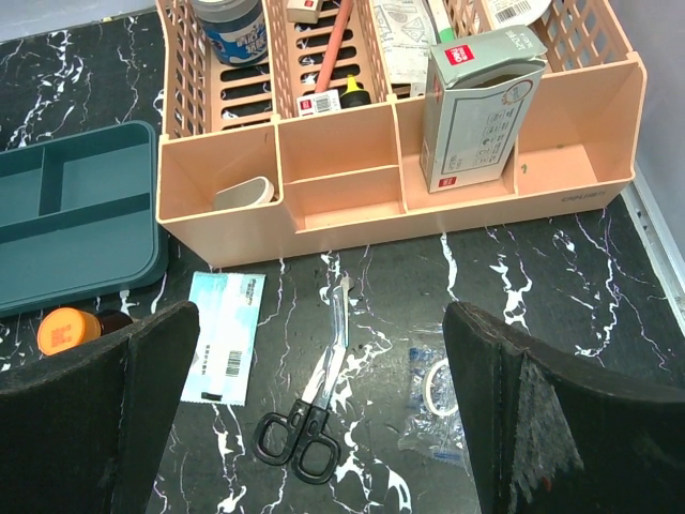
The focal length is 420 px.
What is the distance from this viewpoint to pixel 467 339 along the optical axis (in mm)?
124

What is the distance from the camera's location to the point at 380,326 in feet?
1.043

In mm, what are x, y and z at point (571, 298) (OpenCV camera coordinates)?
(168, 27, 309)

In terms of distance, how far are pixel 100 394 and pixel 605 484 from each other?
94 mm

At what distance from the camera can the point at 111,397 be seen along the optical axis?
9.0 cm

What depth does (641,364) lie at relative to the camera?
0.945 ft

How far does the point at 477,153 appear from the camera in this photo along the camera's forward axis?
0.277 m

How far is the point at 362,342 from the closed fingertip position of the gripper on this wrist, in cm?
17.3

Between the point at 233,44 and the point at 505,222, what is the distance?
294mm

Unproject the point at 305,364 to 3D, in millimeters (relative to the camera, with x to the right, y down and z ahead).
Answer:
(-28, 77, 314)

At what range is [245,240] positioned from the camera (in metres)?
0.307

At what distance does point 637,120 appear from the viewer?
28.1 cm

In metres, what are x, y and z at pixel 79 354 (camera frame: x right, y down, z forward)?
(-0.058, 0.021, 0.091)

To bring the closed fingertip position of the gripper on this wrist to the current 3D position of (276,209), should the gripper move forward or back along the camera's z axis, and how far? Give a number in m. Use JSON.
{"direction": "forward", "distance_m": 0.121}

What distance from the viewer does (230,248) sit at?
1.040 ft

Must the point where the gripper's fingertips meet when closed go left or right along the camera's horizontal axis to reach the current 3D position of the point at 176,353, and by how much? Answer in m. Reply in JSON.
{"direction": "left", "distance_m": 0.043}

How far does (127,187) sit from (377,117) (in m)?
0.245

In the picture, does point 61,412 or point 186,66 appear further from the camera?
point 186,66

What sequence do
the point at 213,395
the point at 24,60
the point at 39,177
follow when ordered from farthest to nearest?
the point at 24,60, the point at 39,177, the point at 213,395

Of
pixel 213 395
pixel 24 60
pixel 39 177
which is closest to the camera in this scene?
pixel 213 395

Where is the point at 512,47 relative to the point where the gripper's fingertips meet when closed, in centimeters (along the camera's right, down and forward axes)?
(9.5, -12.7, 6.6)

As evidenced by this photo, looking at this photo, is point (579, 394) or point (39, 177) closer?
point (579, 394)

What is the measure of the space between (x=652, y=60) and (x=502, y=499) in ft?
1.291

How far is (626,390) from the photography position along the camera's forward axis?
0.068 metres

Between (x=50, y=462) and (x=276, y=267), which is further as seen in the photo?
(x=276, y=267)

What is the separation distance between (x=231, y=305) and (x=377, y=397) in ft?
0.434

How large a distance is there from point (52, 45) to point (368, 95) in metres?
0.376
